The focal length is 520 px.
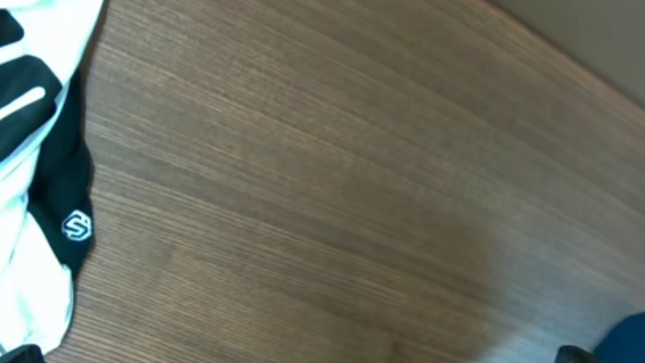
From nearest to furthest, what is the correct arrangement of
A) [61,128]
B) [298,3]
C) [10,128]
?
[10,128] → [61,128] → [298,3]

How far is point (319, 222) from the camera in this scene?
348 millimetres

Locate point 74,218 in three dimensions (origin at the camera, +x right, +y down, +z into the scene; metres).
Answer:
(-0.138, 0.021, 0.282)

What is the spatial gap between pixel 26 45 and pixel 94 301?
0.479 feet

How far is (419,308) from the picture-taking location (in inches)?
14.52

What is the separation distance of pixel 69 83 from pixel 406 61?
234mm

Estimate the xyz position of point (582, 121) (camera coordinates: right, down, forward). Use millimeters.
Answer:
(224, -51, 453)

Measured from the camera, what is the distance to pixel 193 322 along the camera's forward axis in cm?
30.8

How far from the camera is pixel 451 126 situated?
39.9 centimetres

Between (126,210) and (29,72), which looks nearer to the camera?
(29,72)

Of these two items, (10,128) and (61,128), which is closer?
(10,128)

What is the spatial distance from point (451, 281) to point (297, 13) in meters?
0.222

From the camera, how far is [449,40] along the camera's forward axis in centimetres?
40.9

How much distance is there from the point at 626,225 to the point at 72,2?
46.5cm

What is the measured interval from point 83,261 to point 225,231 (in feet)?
0.275

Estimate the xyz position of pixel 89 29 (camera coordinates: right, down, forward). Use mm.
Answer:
(-136, -89, 297)

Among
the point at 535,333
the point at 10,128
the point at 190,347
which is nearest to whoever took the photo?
the point at 10,128

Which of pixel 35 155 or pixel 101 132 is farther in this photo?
pixel 101 132

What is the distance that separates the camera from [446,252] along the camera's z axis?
0.384m

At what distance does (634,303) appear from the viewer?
1.477 ft

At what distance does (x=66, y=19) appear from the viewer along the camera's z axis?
28.9 cm

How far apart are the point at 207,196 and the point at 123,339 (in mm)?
97

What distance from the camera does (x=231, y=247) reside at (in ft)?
1.059
